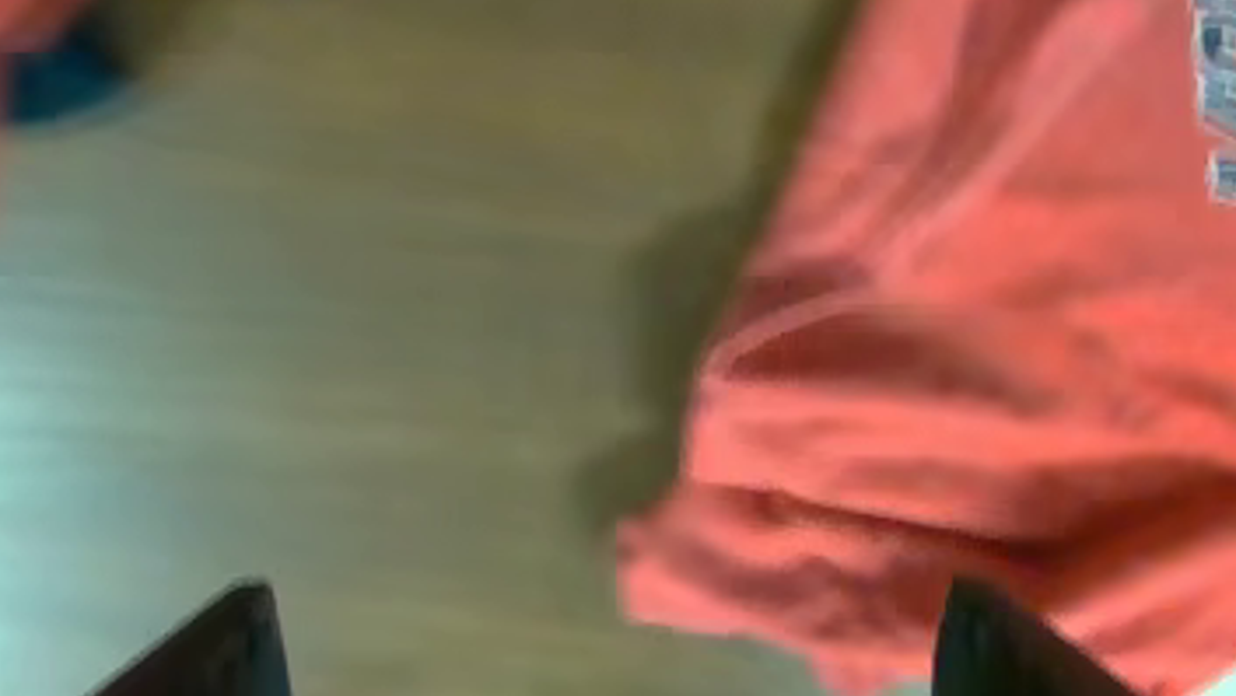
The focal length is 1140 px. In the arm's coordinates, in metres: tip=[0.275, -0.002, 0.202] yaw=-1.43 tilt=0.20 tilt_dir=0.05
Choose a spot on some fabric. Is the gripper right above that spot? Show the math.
Fabric: pixel (1234, 316)
Going straight down, the gripper lands at: (601, 157)
Gap right in the picture ≈ 0.181 m
Gap up in the picture ≈ -0.045 m
Picture right, in the arm's axes = (cos(yaw), sin(yaw)) = (cos(-1.43), sin(-1.43)) = (0.140, -0.990)
Picture up, in the arm's axes = (-sin(yaw), cos(yaw)) = (0.990, 0.140)
Move = gap right · picture right + gap up · picture up = 0.181 · (0.140, -0.990) + (-0.045) · (0.990, 0.140) = (-0.019, -0.185) m
Target = tip + move = (0.275, -0.002) + (-0.019, -0.185) = (0.256, -0.187) m
Distance to move = √((-0.019)² + (-0.185)²) = 0.186 m
Lined up (within 0.02 m)? 0.186 ≥ 0.02, so no
